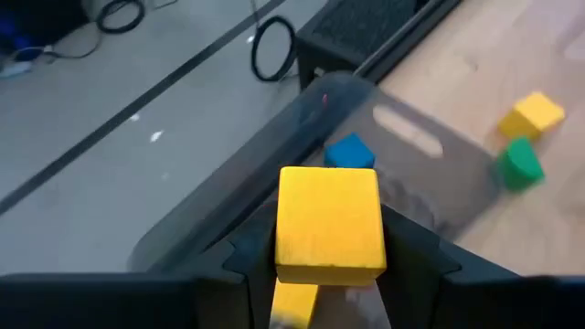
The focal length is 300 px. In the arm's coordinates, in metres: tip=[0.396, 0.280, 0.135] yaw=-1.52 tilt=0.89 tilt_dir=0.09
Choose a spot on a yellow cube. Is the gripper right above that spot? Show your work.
Yellow cube: at (328, 222)
Where the gripper would land: (322, 219)
Gap right in the picture ≈ 0.001 m
Gap up in the picture ≈ -0.010 m
Picture right, in the arm's axes = (cos(yaw), sin(yaw)) = (cos(-1.52), sin(-1.52)) = (0.051, -0.999)
Picture up, in the arm's axes = (-sin(yaw), cos(yaw)) = (0.999, 0.051)
Move = gap right × picture right + gap up × picture up = 0.001 × (0.051, -0.999) + (-0.010) × (0.999, 0.051) = (-0.010, -0.002) m
Target = tip + move = (0.396, 0.280) + (-0.010, -0.002) = (0.386, 0.278) m
Length of the move = √((-0.010)² + (-0.002)²) = 0.010 m
Lined up (within 0.02 m)? 0.010 < 0.02, so yes
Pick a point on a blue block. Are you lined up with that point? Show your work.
Blue block: at (348, 152)
Where the gripper would land: (322, 219)
Gap right in the picture ≈ 0.028 m
Gap up in the picture ≈ 0.094 m
Picture right, in the arm's axes = (cos(yaw), sin(yaw)) = (cos(-1.52), sin(-1.52)) = (0.051, -0.999)
Picture up, in the arm's axes = (-sin(yaw), cos(yaw)) = (0.999, 0.051)
Move = gap right × picture right + gap up × picture up = 0.028 × (0.051, -0.999) + 0.094 × (0.999, 0.051) = (0.095, -0.023) m
Target = tip + move = (0.396, 0.280) + (0.095, -0.023) = (0.491, 0.257) m
Length of the move = √(0.095² + (-0.023)²) = 0.098 m
Lined up (within 0.02 m)? 0.098 ≥ 0.02, so no
